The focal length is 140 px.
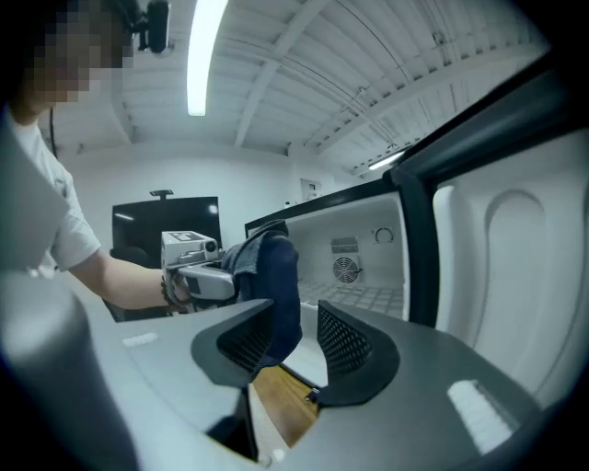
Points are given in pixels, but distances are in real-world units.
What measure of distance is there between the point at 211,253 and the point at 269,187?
6.897 feet

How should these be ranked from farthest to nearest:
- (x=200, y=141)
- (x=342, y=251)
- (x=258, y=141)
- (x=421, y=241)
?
(x=258, y=141), (x=200, y=141), (x=342, y=251), (x=421, y=241)

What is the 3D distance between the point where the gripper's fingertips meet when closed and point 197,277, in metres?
0.100

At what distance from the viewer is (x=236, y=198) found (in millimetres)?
1843

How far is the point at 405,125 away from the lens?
1.762 meters

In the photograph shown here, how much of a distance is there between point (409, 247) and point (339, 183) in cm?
333.0

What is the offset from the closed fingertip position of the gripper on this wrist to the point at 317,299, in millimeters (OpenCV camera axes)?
(57, 117, 221)

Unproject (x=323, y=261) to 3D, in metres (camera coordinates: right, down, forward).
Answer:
(0.086, 0.101, 0.465)

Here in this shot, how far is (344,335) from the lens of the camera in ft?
0.209

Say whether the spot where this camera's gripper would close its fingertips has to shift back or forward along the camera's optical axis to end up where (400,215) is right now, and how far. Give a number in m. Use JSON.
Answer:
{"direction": "forward", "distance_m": 0.033}

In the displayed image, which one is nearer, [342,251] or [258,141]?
[342,251]

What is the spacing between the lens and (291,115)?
1.706 meters

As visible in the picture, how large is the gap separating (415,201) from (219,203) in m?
2.026

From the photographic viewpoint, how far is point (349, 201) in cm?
18.3

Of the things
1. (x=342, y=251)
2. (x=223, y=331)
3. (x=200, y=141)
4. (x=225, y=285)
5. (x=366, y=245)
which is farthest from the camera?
(x=200, y=141)

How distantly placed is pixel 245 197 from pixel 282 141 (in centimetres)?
132.3

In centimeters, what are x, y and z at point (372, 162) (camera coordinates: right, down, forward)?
(196.0, -185.2, 320.2)

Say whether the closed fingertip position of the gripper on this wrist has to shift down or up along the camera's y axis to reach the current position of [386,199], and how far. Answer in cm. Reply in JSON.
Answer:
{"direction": "up", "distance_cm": 9.3}

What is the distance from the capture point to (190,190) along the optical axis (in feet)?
5.002

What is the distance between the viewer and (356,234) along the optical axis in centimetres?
38.2

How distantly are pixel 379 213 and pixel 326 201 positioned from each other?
0.208 metres

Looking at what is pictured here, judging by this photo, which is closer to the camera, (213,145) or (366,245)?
(366,245)

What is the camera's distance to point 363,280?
36.6cm

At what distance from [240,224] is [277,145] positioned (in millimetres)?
1662

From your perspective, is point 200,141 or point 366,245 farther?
point 200,141

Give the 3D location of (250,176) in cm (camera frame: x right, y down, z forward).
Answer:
(-73.4, -86.7, 199.9)

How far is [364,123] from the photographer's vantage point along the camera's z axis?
5.598 feet
